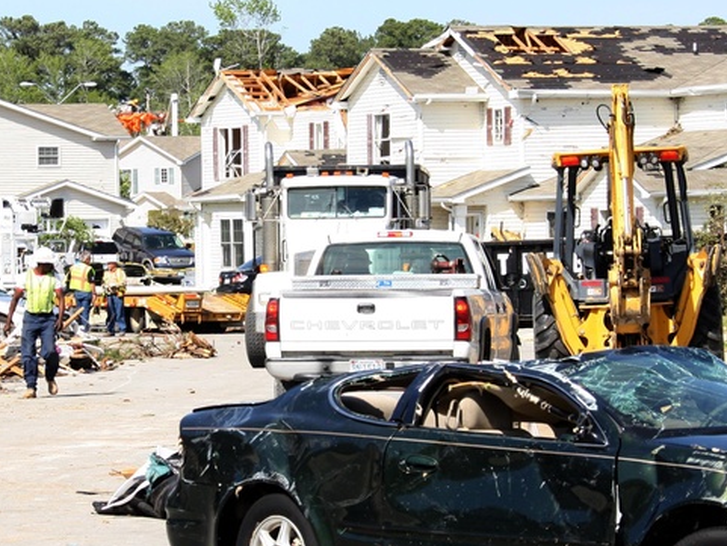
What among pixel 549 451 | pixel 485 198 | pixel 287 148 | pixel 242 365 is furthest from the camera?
pixel 287 148

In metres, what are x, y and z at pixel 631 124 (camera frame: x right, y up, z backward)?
(2.88, 1.59, -20.54)

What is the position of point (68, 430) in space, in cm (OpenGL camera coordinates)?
(-332, -177, -2100)

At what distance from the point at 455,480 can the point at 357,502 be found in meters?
0.62

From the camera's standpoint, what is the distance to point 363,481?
9.90 m

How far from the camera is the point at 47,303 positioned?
24.8 meters

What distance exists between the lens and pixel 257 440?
1035cm

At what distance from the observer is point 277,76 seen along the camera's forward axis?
7022 cm

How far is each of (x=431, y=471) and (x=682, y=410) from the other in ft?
4.27

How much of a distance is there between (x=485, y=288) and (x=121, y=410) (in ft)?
19.4

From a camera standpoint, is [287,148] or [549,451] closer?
[549,451]

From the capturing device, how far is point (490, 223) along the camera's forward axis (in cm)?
5484

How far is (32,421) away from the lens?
22242 mm

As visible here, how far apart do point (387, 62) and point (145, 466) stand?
43.6m

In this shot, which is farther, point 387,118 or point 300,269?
point 387,118

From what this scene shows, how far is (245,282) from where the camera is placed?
42.8 metres

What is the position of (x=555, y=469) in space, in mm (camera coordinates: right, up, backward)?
(931, -956, -9189)

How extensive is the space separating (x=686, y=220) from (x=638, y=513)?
13.2 metres

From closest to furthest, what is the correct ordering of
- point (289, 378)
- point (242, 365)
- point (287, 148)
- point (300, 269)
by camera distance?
point (289, 378), point (300, 269), point (242, 365), point (287, 148)

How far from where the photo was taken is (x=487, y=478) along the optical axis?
944cm

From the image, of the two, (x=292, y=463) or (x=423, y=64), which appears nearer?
(x=292, y=463)

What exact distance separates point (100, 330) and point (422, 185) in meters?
10.5

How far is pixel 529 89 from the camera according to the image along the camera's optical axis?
54.3 meters
